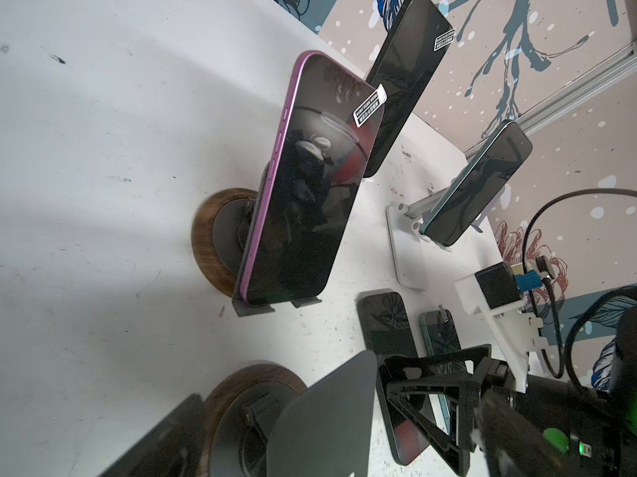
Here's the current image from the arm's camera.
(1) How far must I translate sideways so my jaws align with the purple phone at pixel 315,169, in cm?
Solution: Left by 1.5 cm.
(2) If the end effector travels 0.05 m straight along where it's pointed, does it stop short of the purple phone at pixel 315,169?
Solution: Yes.
